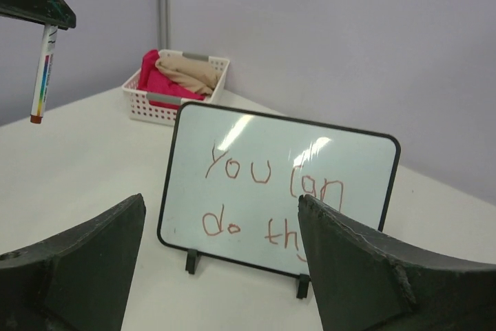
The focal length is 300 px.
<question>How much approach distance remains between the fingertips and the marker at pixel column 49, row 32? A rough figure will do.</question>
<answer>7 in.</answer>
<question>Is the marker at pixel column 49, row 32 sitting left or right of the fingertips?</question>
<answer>Left for the marker at pixel column 49, row 32.</answer>
